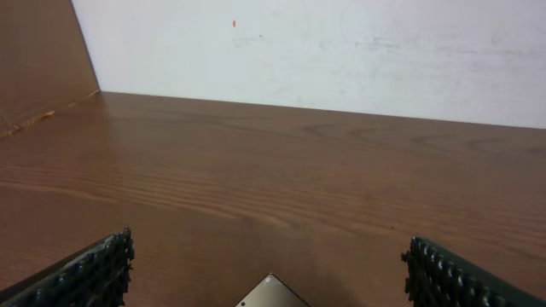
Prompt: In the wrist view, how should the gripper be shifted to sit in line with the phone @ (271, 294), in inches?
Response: left: 0.1 in, down: 5.7 in

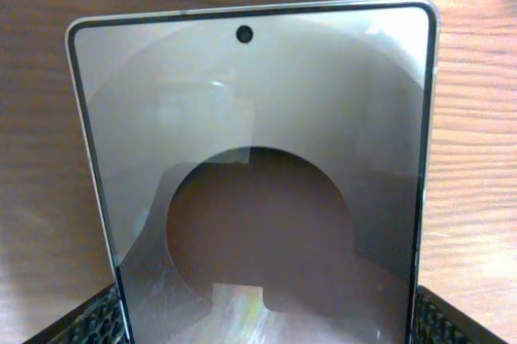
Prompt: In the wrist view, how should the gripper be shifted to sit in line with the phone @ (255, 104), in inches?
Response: left: 0.1 in, up: 2.2 in

